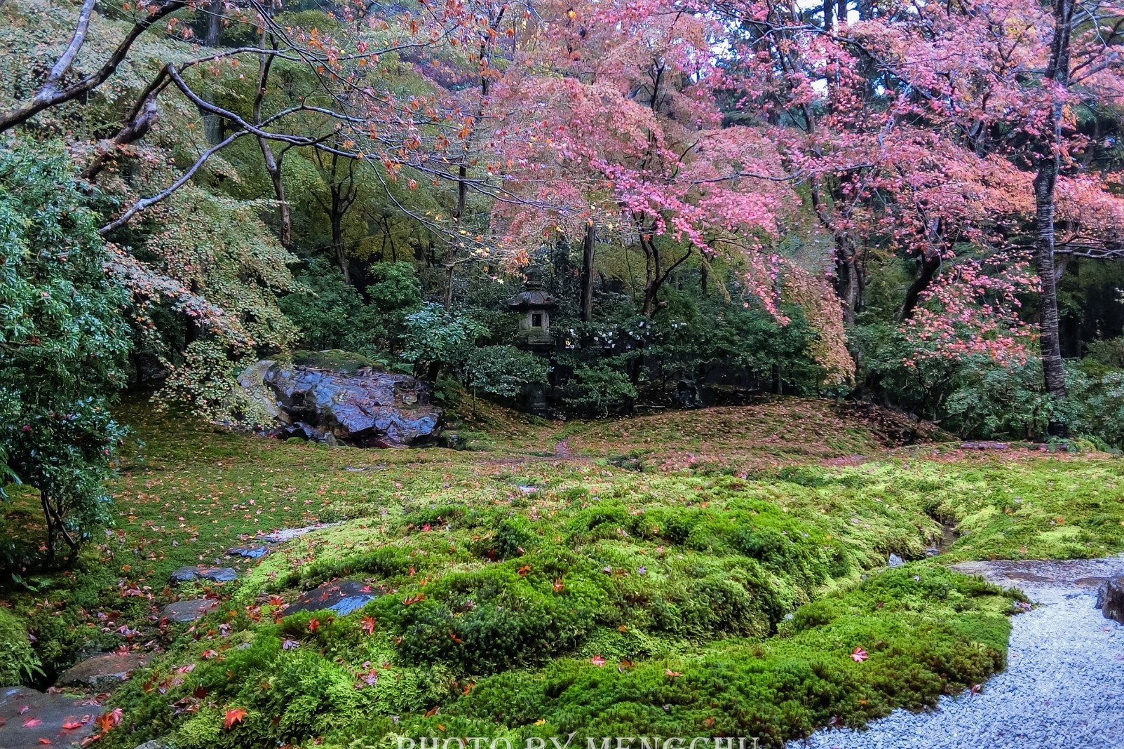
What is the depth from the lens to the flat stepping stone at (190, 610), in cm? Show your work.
Edges: (161, 611), (219, 605)
True size parallel to the image plane: about 35.9 cm
Size in the image = sqrt((219 - 161)^2 + (611 - 605)^2) = 58 px
Focal length: about 690 px
Distance from the camera = focal length * true size / size in the image = 690 * 35.9 / 58 = 427.1 cm
